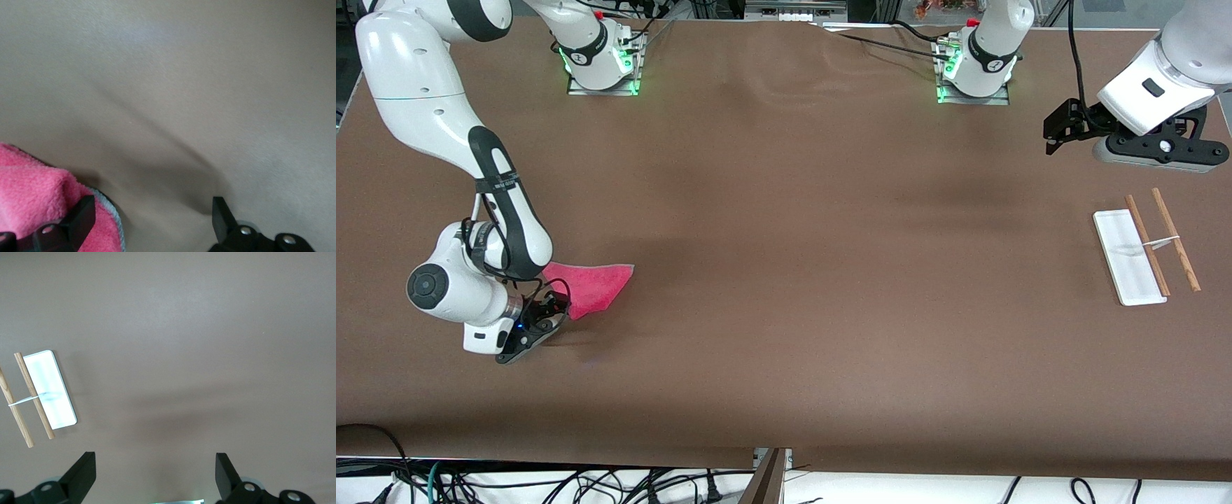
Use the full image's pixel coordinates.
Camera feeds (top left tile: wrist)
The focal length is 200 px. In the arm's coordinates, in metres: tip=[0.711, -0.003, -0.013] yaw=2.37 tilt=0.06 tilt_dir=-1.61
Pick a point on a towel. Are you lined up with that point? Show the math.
Towel: pixel (37, 199)
Spot straight below the gripper: (156, 200)
Gap right in the image ≈ -0.061 m
Gap up in the image ≈ 0.023 m
Image right, in the arm's axes = (cos(yaw), sin(yaw)) = (cos(2.37), sin(2.37)) = (-0.717, 0.697)
Image up, in the arm's axes = (-sin(yaw), cos(yaw)) = (-0.697, -0.717)
Move = gap right × image right + gap up × image up = -0.061 × (-0.717, 0.697) + 0.023 × (-0.697, -0.717) = (0.028, -0.059) m
Goal = tip + move = (0.711, -0.003) + (0.028, -0.059) = (0.739, -0.062) m
Length of the move = √(0.028² + (-0.059)²) = 0.065 m
Lined up (within 0.02 m)? 0.065 ≥ 0.02, so no
